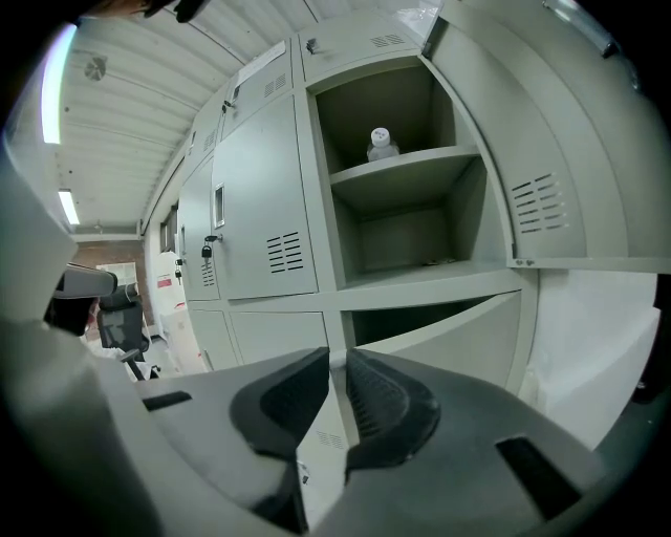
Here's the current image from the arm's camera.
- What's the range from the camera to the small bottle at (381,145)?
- 22.2 cm, roughly.
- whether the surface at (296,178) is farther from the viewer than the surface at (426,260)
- No.
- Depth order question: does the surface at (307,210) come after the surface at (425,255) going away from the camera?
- No.
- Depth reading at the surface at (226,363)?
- I'd say 38.5 cm.
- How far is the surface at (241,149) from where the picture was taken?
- 28.4 cm or so.
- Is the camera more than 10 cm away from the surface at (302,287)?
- Yes.
